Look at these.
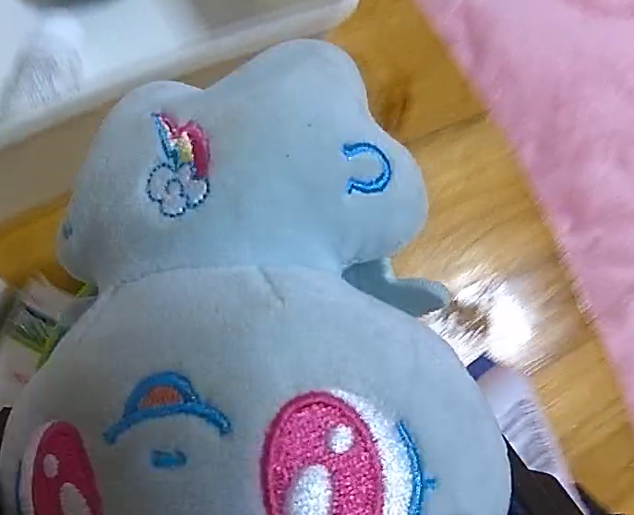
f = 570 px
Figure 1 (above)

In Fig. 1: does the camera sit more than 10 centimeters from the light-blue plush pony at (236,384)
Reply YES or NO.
NO.
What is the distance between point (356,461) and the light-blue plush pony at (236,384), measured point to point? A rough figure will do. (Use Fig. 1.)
2 centimeters.
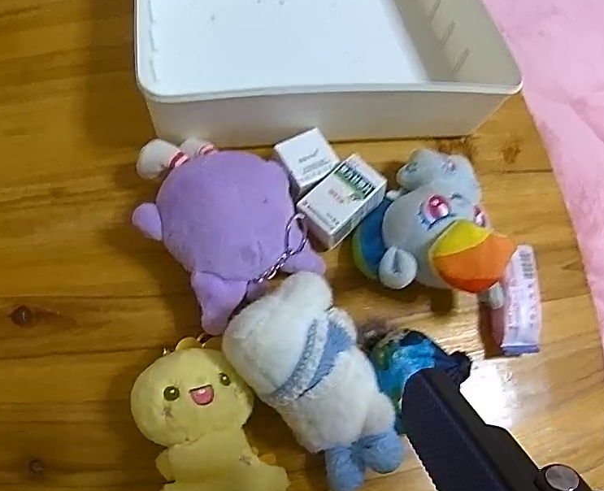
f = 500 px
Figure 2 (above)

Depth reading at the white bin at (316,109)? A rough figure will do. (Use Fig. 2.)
33 centimeters.
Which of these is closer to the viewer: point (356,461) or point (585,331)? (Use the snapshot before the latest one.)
Point (356,461).
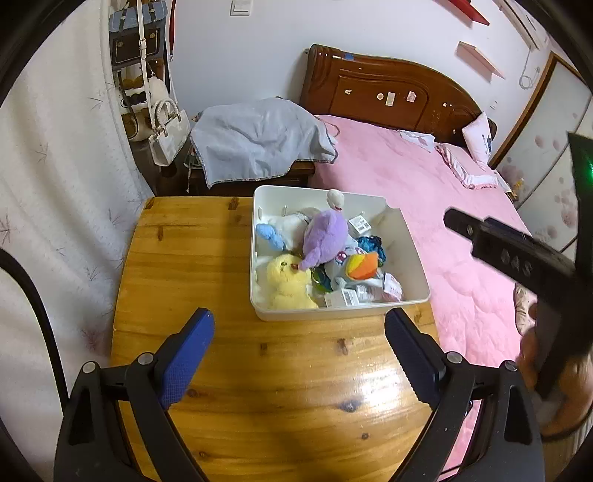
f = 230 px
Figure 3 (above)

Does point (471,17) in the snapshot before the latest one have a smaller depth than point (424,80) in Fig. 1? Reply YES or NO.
NO.
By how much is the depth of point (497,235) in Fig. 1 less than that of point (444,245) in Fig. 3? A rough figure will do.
34 centimeters.
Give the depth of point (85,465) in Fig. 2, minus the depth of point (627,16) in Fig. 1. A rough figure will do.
-11 centimeters.
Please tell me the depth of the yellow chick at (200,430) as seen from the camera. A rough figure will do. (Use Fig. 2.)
26 centimeters.
